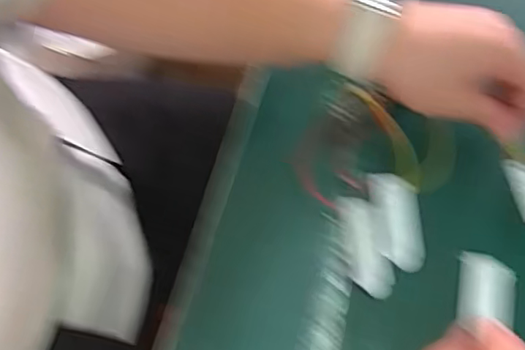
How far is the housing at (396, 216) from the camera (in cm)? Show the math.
Edge pixels: (390, 173), (404, 271)
Actual size ≈ 6.7 cm
Apparent size = √((404 - 390)² + (271 - 173)²) = 99 px
Focal length ≈ 570 px
Distance = focal length × actual size / apparent size = 570 × 6.7 / 99 = 38.6 cm
